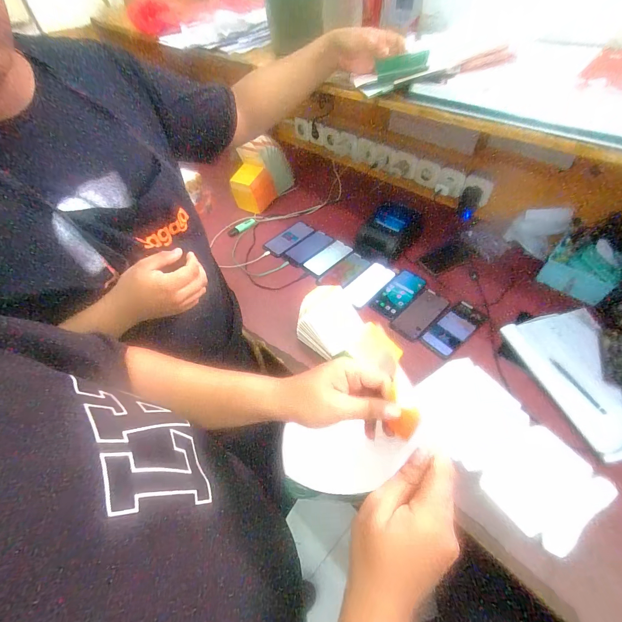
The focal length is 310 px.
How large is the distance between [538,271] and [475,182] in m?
0.32

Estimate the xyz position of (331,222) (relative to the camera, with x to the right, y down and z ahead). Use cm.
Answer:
(6.9, -29.5, 104.6)

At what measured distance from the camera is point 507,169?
86.7 centimetres

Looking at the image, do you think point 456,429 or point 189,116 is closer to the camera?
point 456,429

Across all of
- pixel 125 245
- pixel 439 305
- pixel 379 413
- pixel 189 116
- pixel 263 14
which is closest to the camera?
pixel 379 413

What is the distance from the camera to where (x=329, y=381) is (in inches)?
12.79

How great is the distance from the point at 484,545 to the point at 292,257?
2.613 feet

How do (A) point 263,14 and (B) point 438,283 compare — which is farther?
(A) point 263,14

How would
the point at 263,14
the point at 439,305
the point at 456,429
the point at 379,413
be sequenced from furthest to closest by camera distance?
the point at 263,14, the point at 439,305, the point at 456,429, the point at 379,413

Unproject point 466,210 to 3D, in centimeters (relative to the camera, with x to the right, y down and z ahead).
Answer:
(48.0, -31.0, 96.9)

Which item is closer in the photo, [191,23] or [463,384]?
[463,384]

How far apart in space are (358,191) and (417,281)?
1.629 feet

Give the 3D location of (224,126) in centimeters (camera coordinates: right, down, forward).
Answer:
(-19.0, -40.6, 68.9)

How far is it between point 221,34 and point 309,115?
370mm

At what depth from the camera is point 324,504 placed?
112.1 cm

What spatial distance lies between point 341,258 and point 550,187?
1.935ft

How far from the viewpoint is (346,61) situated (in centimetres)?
66.7

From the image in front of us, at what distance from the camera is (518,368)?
69.4 centimetres

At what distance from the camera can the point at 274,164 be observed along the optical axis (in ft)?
3.60

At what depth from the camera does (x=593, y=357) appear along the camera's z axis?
69.0 cm

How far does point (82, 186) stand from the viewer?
42.6cm

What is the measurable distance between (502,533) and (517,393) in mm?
272

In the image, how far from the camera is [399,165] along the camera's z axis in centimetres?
106.9
